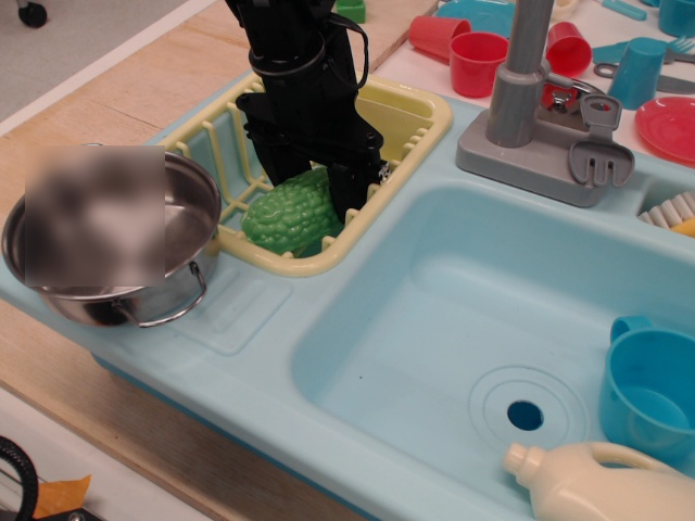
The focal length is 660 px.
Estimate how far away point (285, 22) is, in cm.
31.1
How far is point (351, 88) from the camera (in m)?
0.375
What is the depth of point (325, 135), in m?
0.362
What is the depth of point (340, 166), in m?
0.366
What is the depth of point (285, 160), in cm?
41.2
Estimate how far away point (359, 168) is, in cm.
36.9
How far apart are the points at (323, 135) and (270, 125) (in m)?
0.046
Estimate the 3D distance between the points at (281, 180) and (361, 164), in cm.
6.8
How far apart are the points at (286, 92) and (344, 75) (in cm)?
3.9
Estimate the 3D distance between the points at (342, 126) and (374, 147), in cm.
2.6
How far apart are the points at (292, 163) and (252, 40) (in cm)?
10.5
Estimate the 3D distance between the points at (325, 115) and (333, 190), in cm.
4.4
